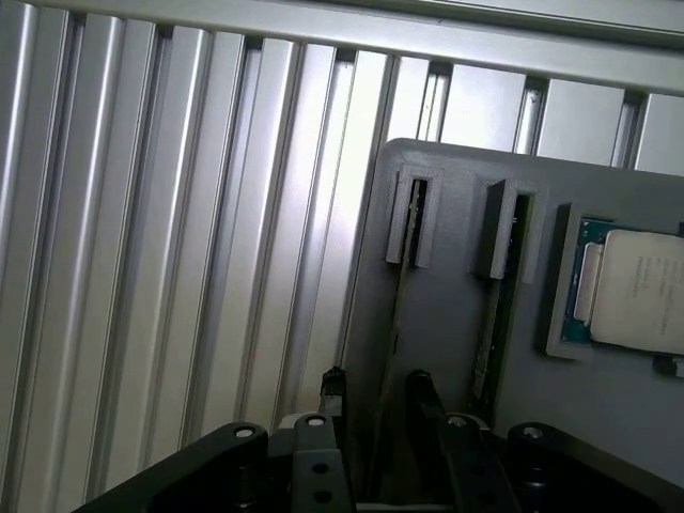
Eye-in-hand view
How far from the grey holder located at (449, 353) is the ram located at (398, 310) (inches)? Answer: around 1.1 in
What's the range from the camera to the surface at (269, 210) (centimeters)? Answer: around 17.7 cm
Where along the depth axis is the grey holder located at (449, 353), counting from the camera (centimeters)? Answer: around 16.8 cm
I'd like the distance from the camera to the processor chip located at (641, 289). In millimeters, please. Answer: around 150 mm
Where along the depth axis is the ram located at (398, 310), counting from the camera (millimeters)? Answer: around 166 mm
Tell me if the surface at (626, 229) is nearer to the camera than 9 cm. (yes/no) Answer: no
